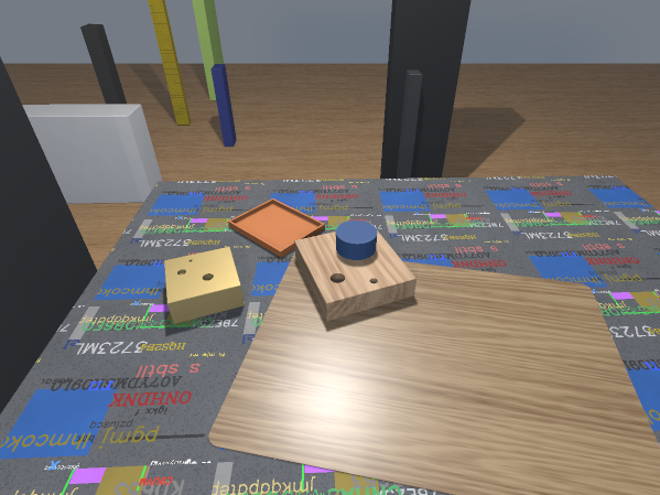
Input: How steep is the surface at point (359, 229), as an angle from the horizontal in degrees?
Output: 0°
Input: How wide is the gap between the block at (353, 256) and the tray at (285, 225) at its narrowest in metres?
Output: 0.015 meters
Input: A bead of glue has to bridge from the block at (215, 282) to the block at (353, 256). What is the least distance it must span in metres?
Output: 0.081 meters
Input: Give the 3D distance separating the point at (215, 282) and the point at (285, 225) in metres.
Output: 0.174 meters
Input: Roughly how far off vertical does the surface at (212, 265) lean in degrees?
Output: 90°
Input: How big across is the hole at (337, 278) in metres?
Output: 0.018 meters
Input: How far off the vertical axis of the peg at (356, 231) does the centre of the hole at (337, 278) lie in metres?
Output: 0.064 meters
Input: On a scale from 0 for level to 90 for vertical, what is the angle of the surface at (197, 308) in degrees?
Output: 90°
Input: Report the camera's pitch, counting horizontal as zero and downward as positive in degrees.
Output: 37°
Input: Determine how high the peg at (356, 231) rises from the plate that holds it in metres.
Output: 0.025 meters
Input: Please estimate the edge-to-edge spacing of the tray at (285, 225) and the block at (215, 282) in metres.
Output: 0.053 meters
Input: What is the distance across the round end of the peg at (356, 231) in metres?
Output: 0.052 meters
